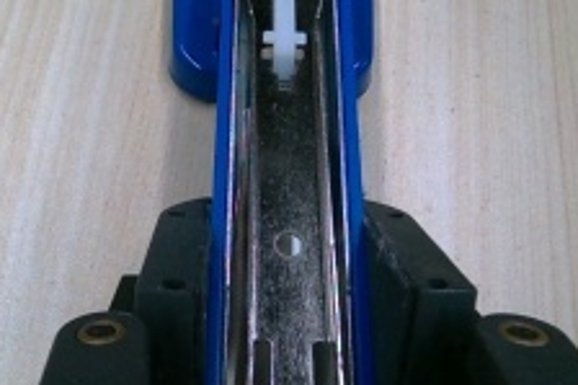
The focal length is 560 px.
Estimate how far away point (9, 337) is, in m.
0.119
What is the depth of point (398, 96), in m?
0.142
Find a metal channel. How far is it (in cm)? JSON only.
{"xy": [290, 329], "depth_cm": 8.7}
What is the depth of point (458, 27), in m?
0.150
